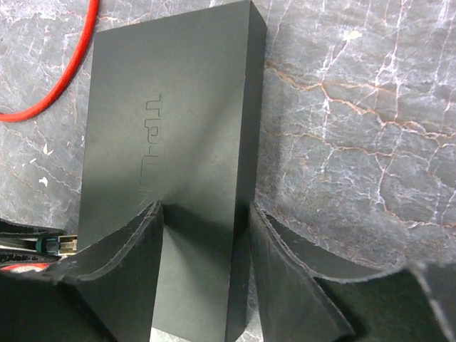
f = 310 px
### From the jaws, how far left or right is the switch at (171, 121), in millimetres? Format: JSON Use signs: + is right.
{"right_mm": -16}

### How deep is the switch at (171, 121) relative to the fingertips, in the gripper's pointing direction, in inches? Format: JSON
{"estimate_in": 1.3}

